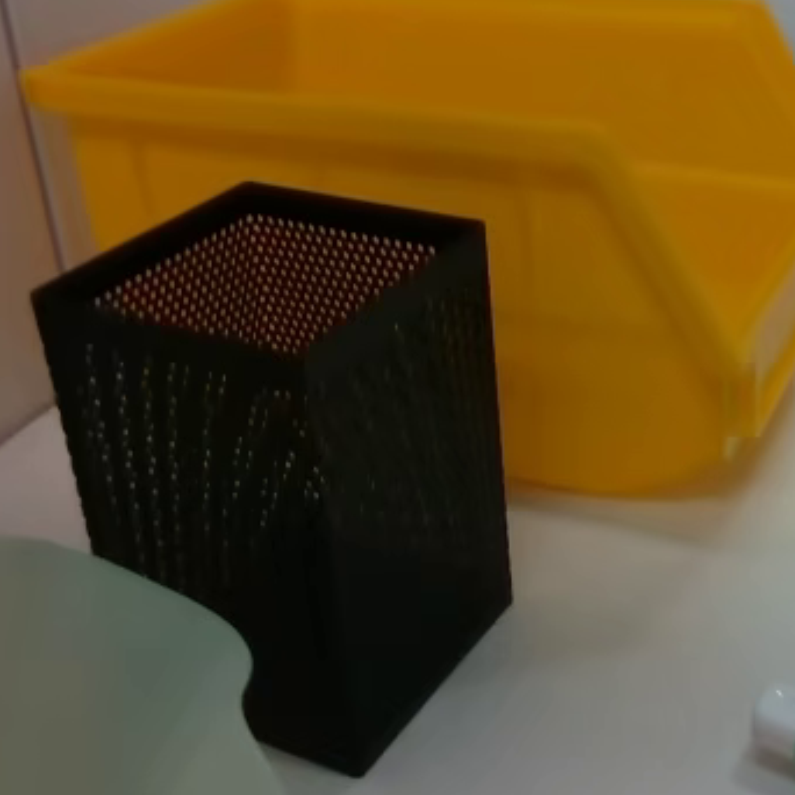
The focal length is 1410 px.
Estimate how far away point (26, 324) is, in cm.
46.3
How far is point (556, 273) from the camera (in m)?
0.372
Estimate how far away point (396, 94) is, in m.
0.510
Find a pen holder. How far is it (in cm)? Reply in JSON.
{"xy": [273, 361], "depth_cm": 27.0}
